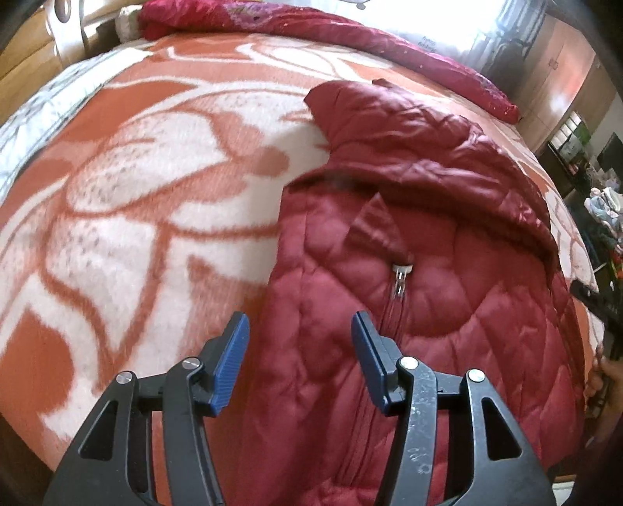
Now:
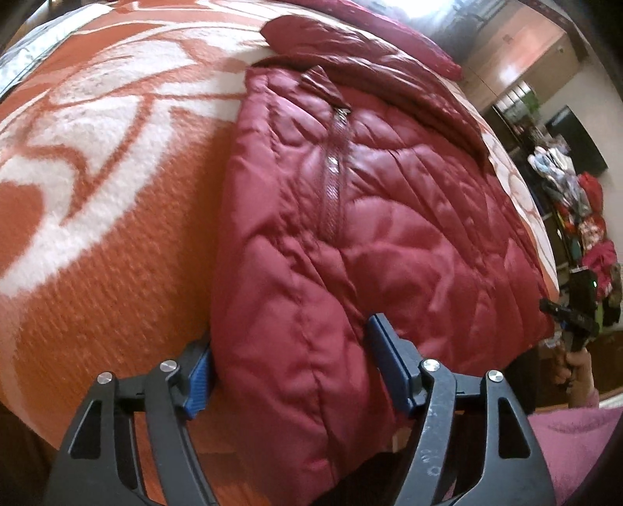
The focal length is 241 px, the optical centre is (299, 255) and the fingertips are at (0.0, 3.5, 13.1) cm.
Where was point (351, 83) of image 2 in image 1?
[415, 202]
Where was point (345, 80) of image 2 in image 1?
[407, 199]
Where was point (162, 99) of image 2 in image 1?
[180, 238]
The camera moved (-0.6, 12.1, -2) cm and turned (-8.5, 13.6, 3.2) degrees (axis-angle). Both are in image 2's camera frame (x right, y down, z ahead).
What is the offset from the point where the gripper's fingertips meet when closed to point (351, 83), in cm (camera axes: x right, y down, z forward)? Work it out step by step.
In image 1: (415, 202)
Lens distortion: too large to triangulate
Estimated depth ~ 21.9 cm
Right of the camera ~ 5.9 cm
Down from the camera ~ -19.6 cm
From the fingertips = (right, down, depth) - fingertips = (5.9, -19.6, 21.9) - (0.0, 3.5, 13.1) = (5.9, -23.1, 8.8) cm
Would closing now pinch that exact spot? no
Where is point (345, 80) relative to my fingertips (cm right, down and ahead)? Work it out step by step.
In image 1: (407, 199)
Lens distortion: too large to triangulate
Estimated depth ~ 21.5 cm
Right of the camera ~ 5.1 cm
Down from the camera ~ -19.7 cm
From the fingertips = (right, down, depth) - fingertips = (5.1, -19.7, 21.5) - (0.0, 3.5, 13.1) = (5.1, -23.2, 8.4) cm
Would closing now pinch that exact spot? no
